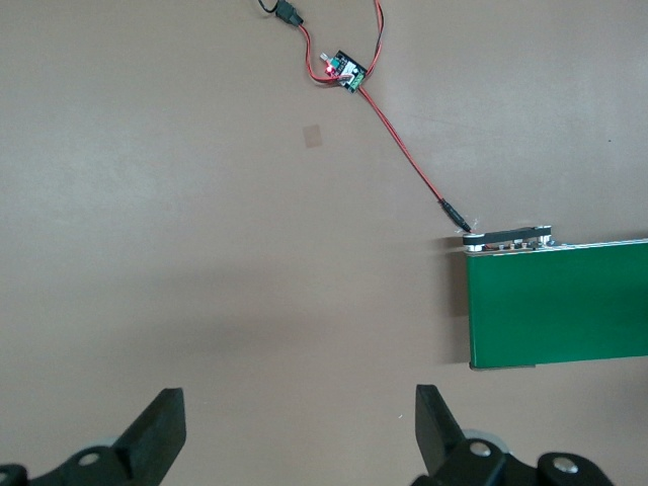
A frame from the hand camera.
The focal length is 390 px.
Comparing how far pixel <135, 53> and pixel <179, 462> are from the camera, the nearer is pixel <135, 53>.
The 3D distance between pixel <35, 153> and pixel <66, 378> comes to 0.348 meters.
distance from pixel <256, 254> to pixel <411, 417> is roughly 0.341 meters
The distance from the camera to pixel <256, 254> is 0.574 meters.
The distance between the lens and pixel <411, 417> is 0.596 meters.
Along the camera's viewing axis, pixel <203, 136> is 0.555 meters out.
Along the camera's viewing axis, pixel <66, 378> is 0.615 meters out.
